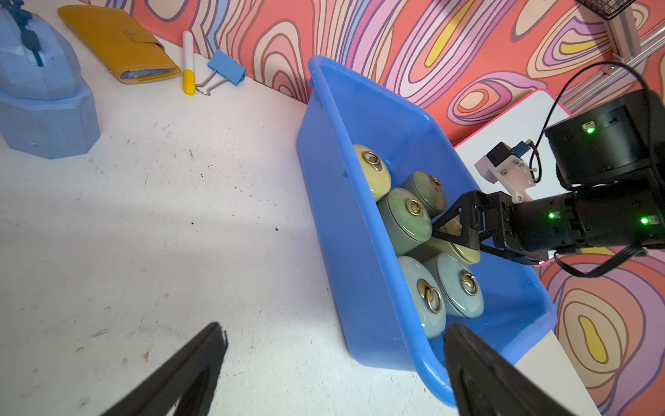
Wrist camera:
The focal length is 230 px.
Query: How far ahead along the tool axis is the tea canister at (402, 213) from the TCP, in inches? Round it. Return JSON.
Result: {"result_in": 8}
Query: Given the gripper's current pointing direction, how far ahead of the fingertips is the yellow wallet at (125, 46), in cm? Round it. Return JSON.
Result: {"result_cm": 28}
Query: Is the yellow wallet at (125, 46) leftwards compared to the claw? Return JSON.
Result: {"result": true}
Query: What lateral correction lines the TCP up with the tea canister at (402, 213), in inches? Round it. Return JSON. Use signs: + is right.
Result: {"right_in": 4}
